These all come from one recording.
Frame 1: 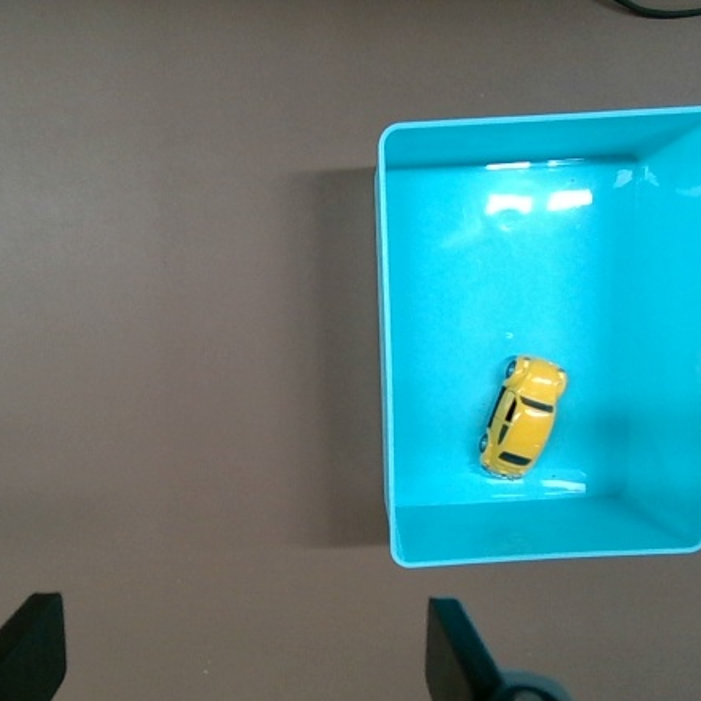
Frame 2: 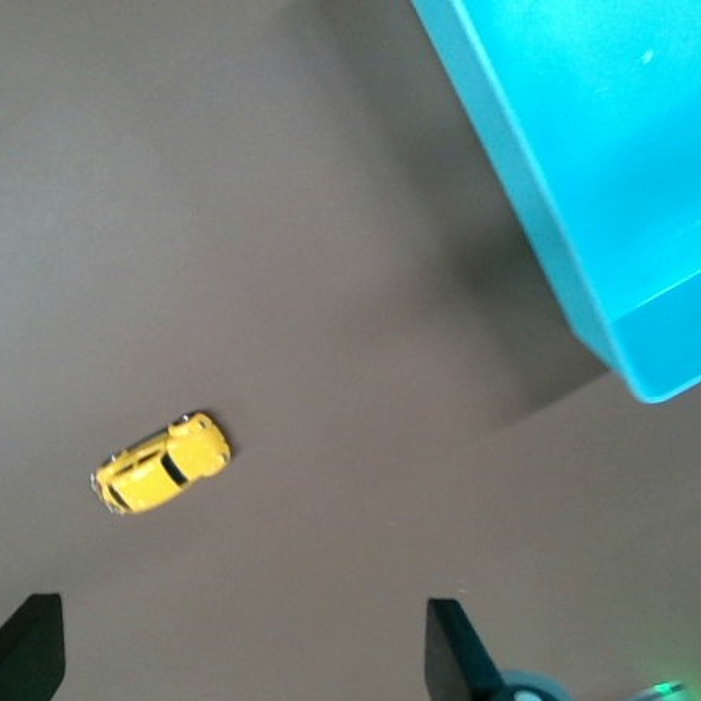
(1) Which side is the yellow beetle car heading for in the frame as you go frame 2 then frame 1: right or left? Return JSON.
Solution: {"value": "right"}
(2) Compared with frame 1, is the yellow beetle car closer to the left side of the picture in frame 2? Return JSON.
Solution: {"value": "yes"}
